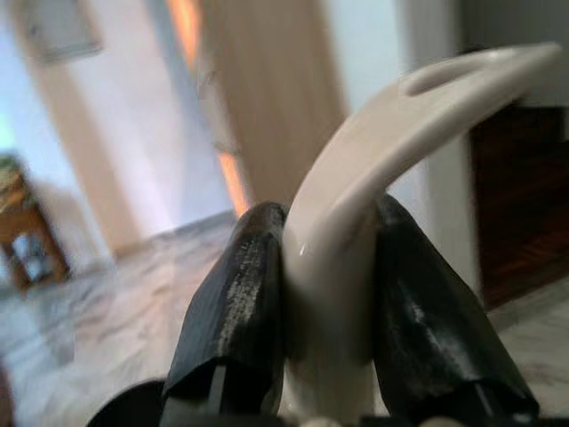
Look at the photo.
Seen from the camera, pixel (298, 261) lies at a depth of 0.066 metres.
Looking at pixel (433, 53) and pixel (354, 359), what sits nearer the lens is pixel (354, 359).
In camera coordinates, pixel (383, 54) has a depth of 0.947 metres.
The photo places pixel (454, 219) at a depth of 0.976 metres.
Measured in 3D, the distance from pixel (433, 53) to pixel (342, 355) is 0.970 metres.
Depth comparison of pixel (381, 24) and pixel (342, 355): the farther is pixel (381, 24).
